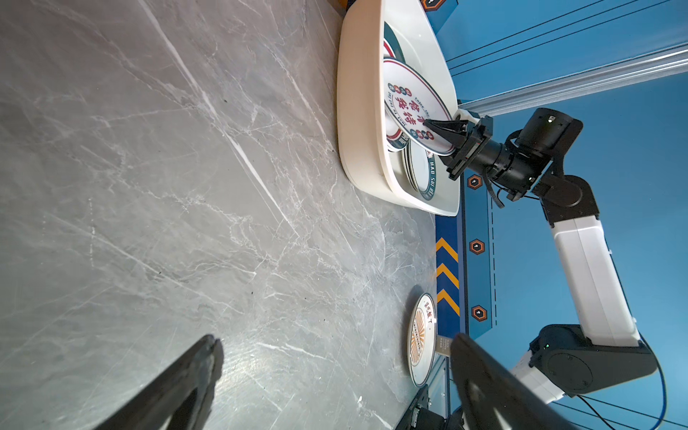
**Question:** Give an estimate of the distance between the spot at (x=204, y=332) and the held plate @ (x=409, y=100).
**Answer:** Straight line: 45.4 cm.

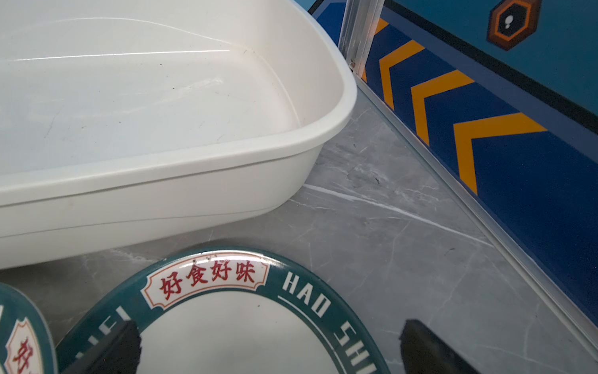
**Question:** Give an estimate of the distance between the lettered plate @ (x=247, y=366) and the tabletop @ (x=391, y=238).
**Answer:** Straight line: 13.5 cm.

